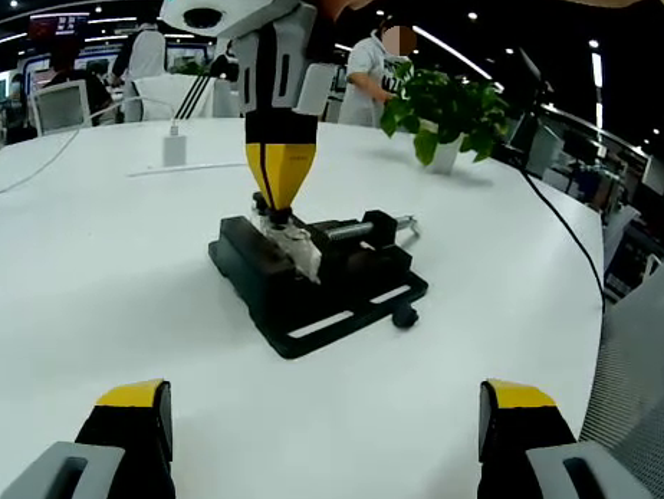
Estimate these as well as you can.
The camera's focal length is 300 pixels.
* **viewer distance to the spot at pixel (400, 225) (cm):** 29.4
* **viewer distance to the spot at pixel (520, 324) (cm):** 24.4
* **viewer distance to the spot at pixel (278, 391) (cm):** 15.0
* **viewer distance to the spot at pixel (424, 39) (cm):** 425.1
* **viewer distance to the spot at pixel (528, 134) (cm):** 161.8
